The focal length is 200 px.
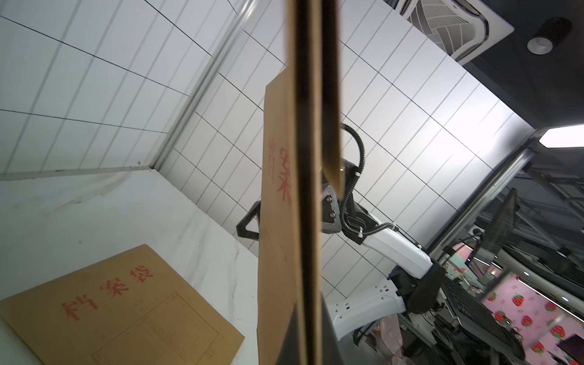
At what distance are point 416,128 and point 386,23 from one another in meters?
0.341

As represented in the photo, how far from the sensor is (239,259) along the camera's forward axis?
0.716m

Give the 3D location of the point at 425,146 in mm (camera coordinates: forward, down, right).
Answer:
(716, -121, 428)

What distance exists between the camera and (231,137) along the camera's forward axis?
30.69 inches

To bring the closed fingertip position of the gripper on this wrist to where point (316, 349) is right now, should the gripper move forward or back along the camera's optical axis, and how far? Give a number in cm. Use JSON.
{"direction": "back", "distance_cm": 3.1}

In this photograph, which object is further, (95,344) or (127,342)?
(127,342)

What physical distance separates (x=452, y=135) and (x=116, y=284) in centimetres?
99.6

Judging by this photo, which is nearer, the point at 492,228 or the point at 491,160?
the point at 492,228

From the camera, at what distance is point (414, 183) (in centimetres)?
73.4

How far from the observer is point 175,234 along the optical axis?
0.609 m

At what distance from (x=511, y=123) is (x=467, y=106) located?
5.96 inches

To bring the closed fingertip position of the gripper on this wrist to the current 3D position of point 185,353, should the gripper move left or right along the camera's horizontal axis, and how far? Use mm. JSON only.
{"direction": "left", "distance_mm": 228}

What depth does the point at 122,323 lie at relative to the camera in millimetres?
369

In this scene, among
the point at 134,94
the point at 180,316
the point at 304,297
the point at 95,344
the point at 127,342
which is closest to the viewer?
the point at 304,297

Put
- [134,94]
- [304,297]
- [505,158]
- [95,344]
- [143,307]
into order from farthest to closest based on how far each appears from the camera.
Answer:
[505,158], [134,94], [143,307], [95,344], [304,297]

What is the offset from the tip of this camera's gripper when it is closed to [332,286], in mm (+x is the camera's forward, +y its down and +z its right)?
(719, 335, 121)

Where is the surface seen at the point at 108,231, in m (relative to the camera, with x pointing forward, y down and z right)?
(0.482, 0.107, -0.458)

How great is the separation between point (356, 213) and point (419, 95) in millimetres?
530

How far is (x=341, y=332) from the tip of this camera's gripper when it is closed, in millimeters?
490

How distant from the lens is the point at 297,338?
0.066 m

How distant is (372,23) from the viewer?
68.0 centimetres

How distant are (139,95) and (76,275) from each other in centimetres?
45.4

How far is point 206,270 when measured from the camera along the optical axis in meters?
0.583

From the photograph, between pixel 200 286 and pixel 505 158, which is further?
pixel 505 158

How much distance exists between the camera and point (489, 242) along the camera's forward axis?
59.4 centimetres

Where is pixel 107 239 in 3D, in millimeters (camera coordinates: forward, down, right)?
(468, 119, -448)

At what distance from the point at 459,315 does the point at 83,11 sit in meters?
1.129
